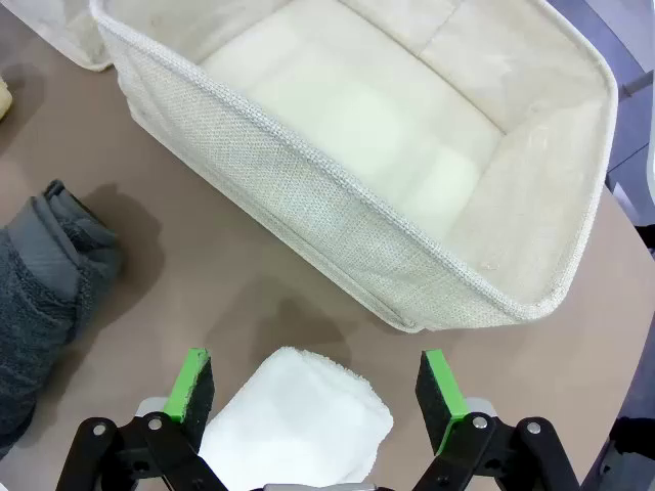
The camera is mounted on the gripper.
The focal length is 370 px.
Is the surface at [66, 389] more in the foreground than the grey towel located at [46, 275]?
no
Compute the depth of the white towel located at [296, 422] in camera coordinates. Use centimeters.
~16.7 centimeters
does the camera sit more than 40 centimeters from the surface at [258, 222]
no
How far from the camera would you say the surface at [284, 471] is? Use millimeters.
~160 millimeters
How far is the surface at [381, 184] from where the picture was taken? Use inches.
~10.5 inches
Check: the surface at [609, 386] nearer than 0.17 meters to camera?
no
